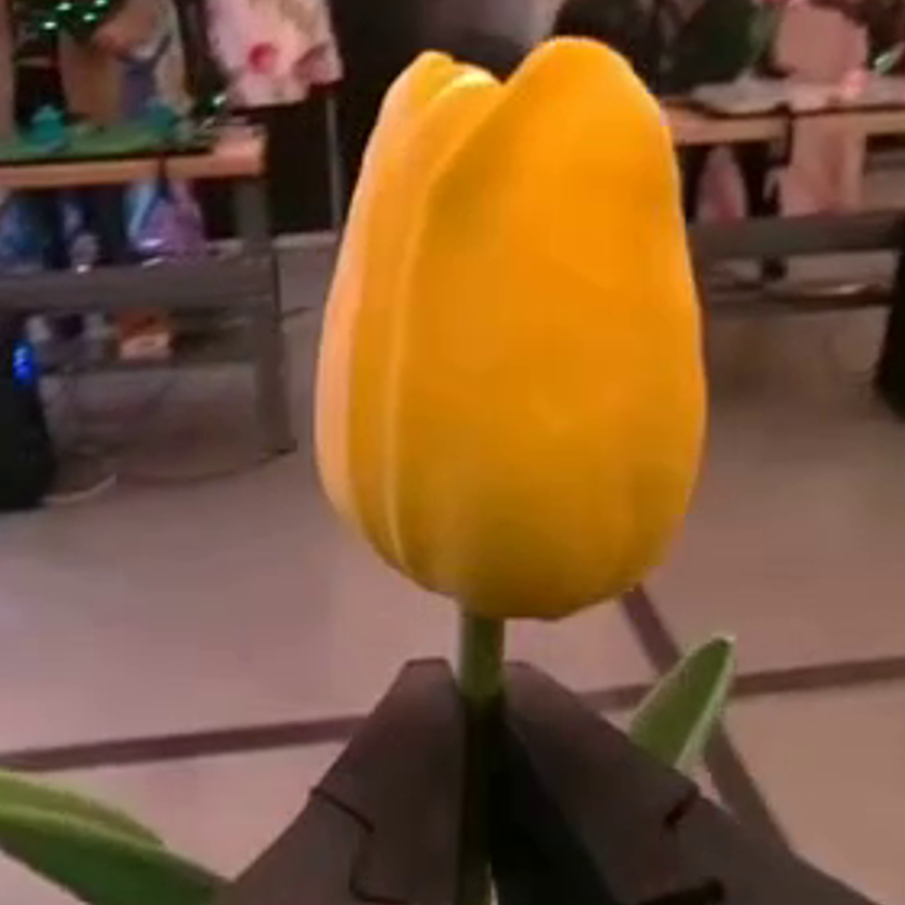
Set the gripper width for the yellow tulip: how wide is it (millimeters)? Roughly is fine.
Answer: 31
